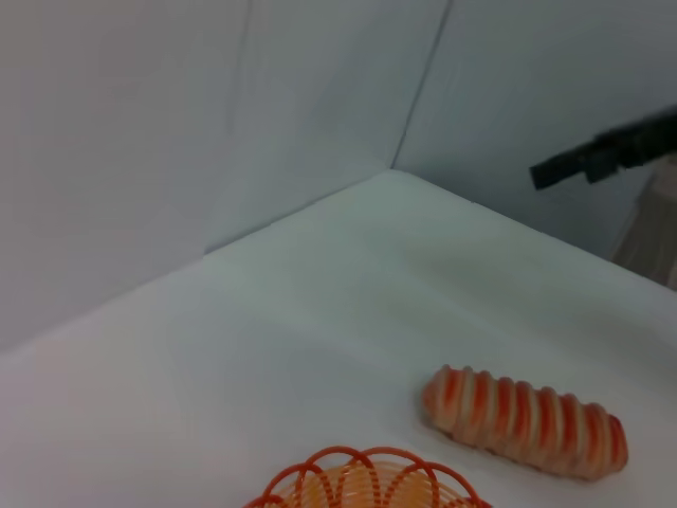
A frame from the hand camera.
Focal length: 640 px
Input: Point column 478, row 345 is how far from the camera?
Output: Point column 478, row 345 sits about 0.595 m away.
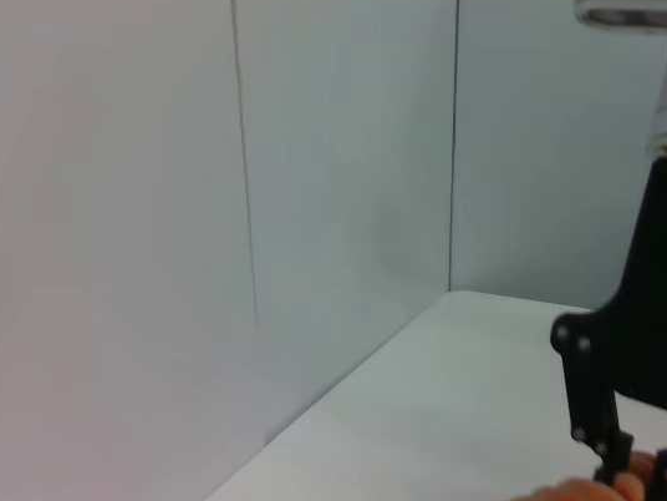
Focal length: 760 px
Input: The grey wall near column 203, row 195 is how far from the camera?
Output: The grey wall near column 203, row 195 sits about 0.535 m away.
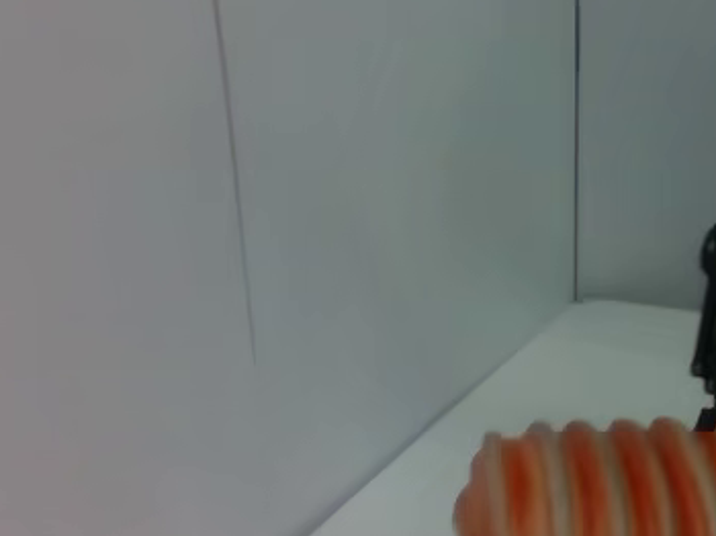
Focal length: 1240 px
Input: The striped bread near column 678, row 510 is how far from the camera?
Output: The striped bread near column 678, row 510 sits about 0.421 m away.
